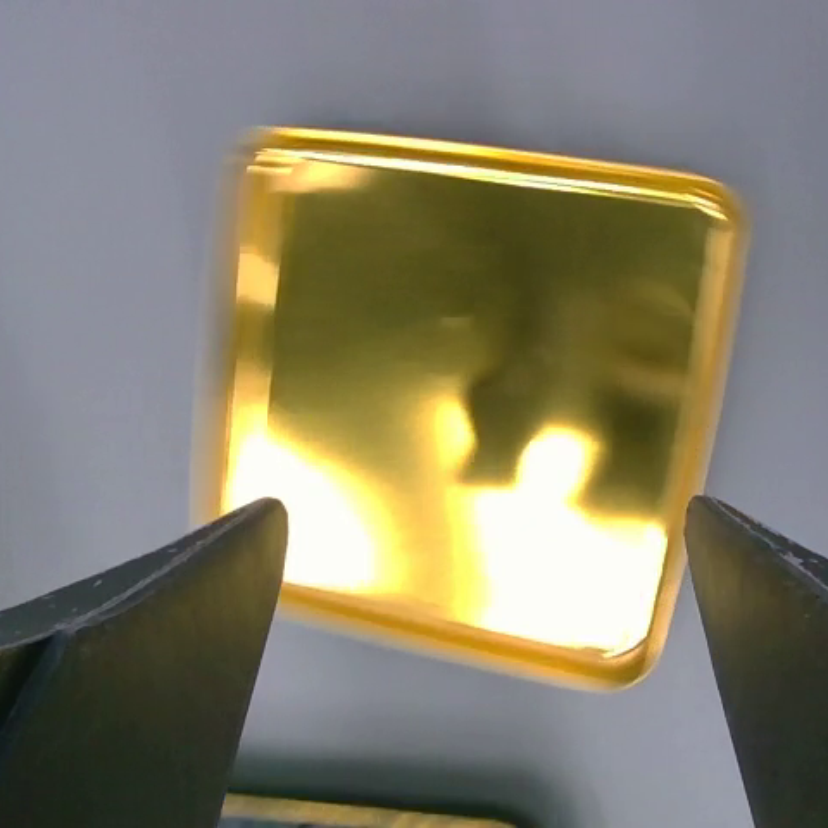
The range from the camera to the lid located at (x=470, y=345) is 23.7 centimetres.
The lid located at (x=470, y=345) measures 18.5 centimetres across.
